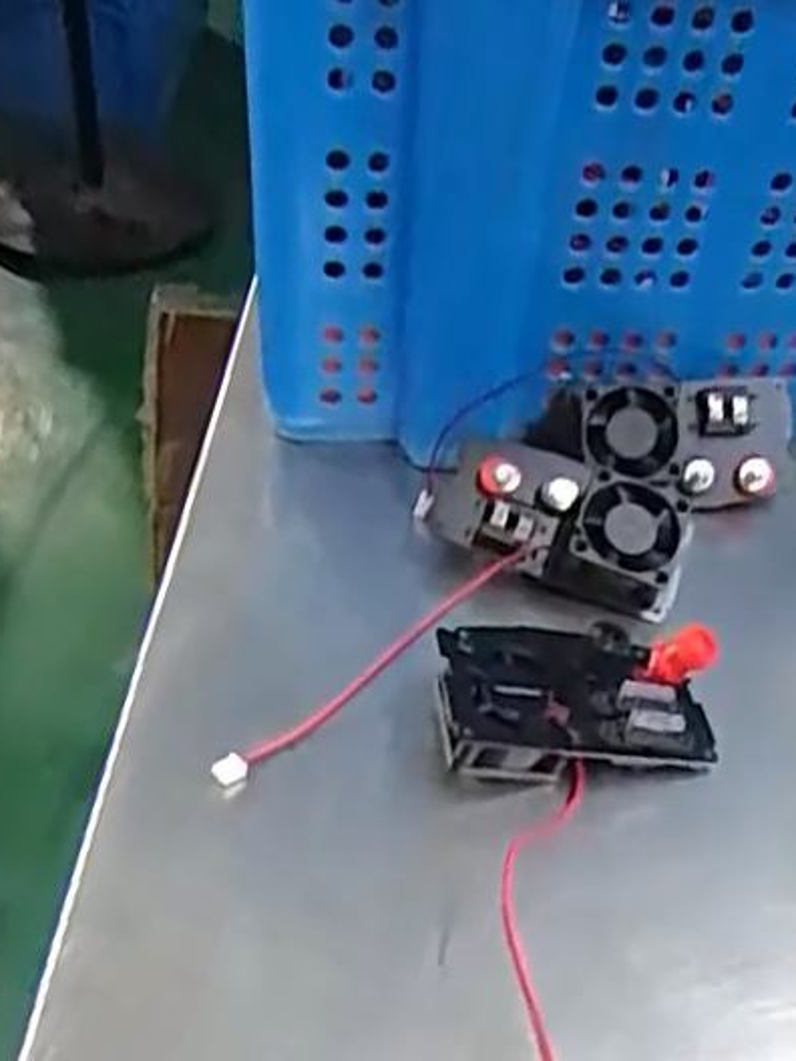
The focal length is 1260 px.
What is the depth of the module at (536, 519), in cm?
48.0
